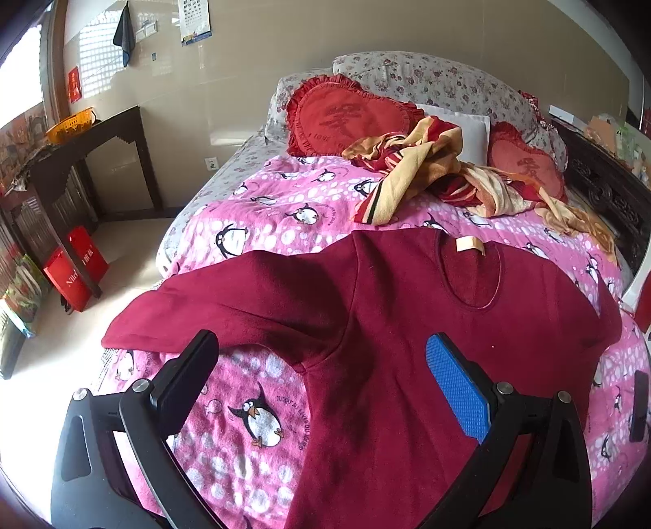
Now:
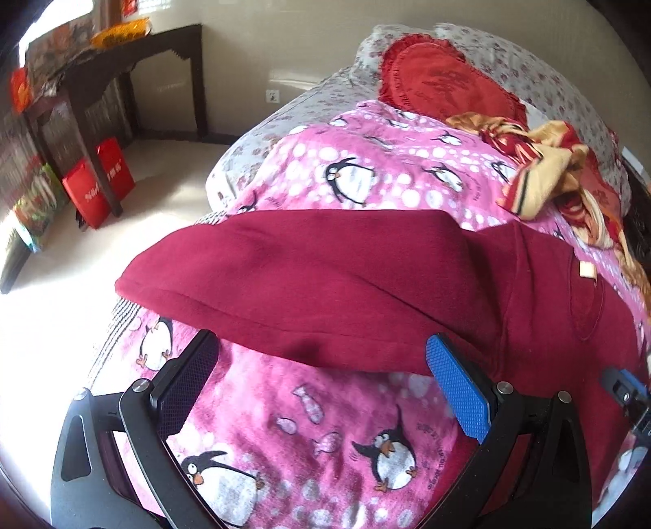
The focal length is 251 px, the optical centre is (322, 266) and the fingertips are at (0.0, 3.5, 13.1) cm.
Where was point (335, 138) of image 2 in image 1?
[221, 212]
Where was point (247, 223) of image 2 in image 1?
[169, 285]
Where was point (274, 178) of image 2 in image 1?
[187, 251]
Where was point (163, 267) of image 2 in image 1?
[127, 322]
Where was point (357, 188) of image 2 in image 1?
[236, 245]
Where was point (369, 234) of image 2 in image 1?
[220, 276]
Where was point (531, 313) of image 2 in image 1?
[385, 300]
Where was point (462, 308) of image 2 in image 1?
[281, 309]
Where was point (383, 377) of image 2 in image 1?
[245, 364]
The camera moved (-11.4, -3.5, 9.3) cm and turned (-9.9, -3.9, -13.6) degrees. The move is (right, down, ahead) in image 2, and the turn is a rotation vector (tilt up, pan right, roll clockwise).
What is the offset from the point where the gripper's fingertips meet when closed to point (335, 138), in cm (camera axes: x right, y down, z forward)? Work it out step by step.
Same point in image 1: (221, 212)
Lens distortion: too large to triangulate
Depth: about 25.0 cm
Right of the camera: about 1.5 cm
Down from the camera: about -14.0 cm
From the fingertips = (right, down, depth) - fingertips = (1.5, -14.0, 25.0) - (0.0, 3.5, 13.1) = (1.5, -17.5, 11.9) cm
Is that point where the fingertips would close? no
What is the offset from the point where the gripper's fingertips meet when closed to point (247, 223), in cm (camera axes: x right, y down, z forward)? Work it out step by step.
Same point in image 1: (169, 285)
Lens distortion: too large to triangulate
Depth: about 19.7 cm
Right of the camera: about -6.1 cm
Down from the camera: about -3.5 cm
From the fingertips = (right, down, depth) - fingertips = (-6.1, -3.5, 19.7) - (0.0, 3.5, 13.1) = (-6.1, -7.0, 6.6) cm
Is that point where the fingertips would close? no
